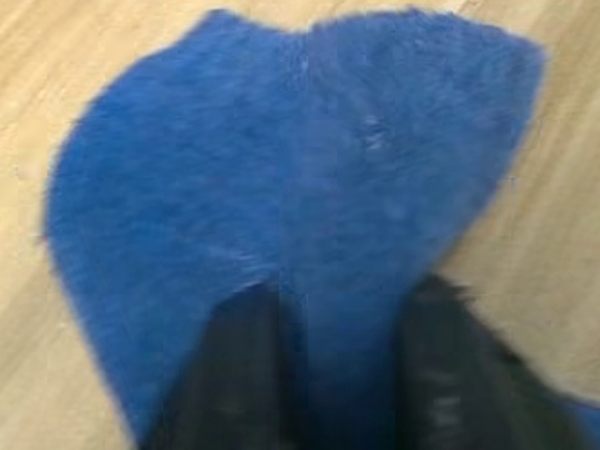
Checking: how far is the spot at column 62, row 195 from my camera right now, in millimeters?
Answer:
110 millimeters
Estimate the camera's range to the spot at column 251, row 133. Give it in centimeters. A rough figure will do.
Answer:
11 centimeters
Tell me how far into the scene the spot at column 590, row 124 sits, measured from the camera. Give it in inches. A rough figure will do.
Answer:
5 inches
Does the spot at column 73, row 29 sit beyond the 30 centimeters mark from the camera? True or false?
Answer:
False
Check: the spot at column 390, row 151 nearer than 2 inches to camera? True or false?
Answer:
False
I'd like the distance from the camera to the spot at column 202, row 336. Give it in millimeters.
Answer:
90 millimeters
